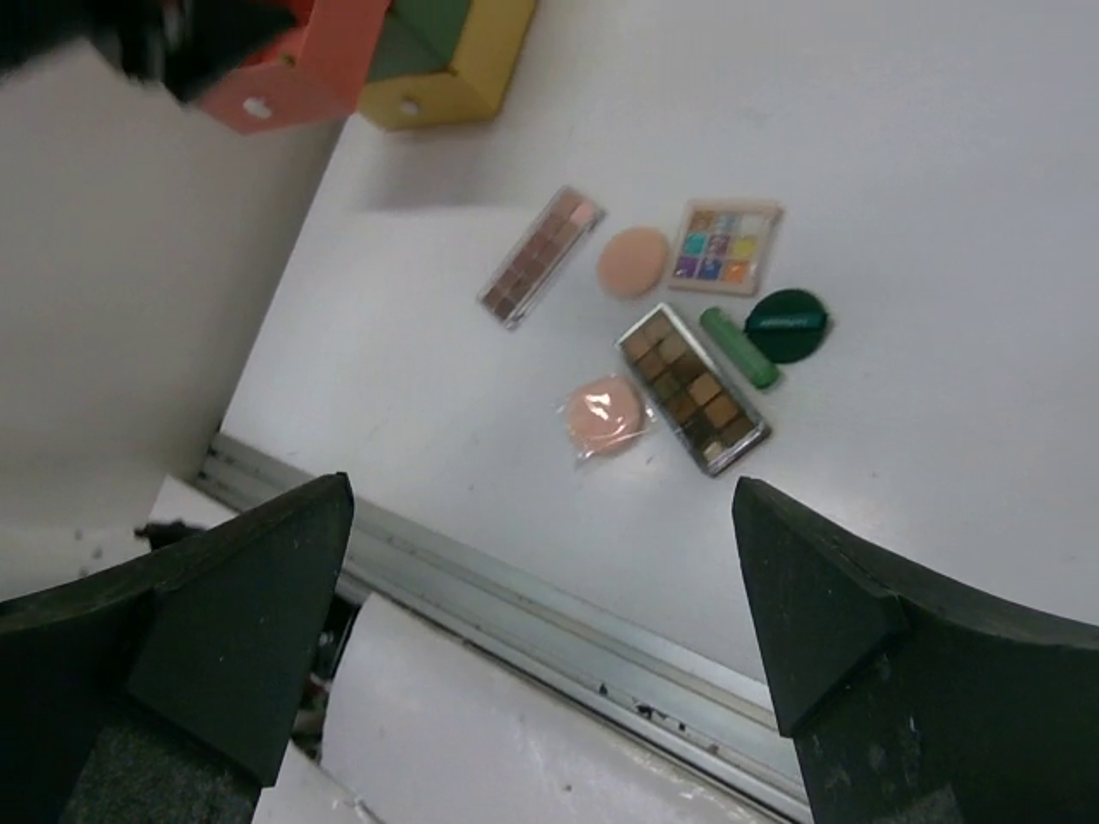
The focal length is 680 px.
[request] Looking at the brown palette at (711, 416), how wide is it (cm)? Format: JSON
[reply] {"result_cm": 4.8}
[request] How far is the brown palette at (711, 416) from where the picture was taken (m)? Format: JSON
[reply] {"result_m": 0.454}
